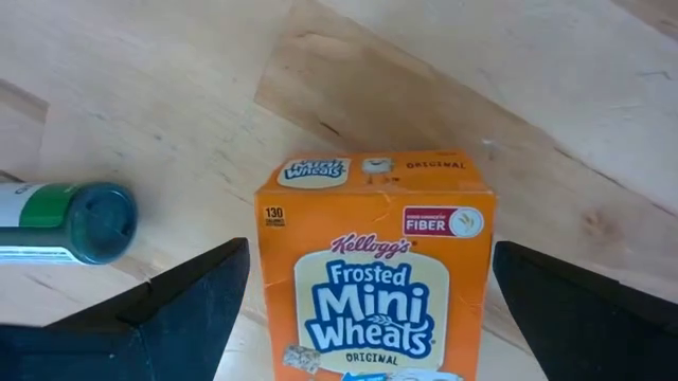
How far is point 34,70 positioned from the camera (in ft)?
0.464

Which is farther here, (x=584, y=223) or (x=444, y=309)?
(x=584, y=223)

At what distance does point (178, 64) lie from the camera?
0.134m

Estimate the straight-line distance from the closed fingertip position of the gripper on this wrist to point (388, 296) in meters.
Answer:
0.015

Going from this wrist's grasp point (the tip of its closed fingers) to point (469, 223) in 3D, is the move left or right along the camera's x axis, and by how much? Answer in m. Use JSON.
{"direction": "right", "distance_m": 0.027}

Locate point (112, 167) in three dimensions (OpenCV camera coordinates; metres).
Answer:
(-0.103, -0.012, 0.153)

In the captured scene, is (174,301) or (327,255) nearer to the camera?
(174,301)

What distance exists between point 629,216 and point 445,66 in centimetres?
9.5

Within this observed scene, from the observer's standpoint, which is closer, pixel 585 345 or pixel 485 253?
pixel 585 345

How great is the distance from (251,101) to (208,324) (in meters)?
0.087

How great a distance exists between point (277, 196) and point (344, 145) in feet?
0.148

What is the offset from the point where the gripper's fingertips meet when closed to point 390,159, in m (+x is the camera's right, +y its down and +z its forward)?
(0.007, -0.031, 0.013)

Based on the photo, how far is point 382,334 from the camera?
11.5 cm

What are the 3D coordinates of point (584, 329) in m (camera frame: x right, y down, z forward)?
(0.052, 0.029, 0.073)

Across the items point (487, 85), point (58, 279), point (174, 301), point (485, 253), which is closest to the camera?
point (174, 301)

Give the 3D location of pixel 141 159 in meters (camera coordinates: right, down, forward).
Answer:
(-0.088, -0.015, 0.150)

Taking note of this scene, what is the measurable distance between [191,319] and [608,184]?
0.494 feet

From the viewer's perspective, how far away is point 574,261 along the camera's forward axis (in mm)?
144

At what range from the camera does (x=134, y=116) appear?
144 mm

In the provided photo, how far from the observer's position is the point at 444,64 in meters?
0.123

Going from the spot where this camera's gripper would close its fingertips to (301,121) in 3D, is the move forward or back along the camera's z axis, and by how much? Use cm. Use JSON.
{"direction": "forward", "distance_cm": 2.7}

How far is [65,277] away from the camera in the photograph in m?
0.179

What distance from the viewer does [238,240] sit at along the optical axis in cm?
10.4

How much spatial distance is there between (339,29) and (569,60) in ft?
0.267

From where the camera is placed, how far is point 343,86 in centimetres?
13.0

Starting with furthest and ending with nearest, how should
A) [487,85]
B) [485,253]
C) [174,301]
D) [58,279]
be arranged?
[58,279] → [487,85] → [485,253] → [174,301]

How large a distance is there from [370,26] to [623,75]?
9.0 centimetres
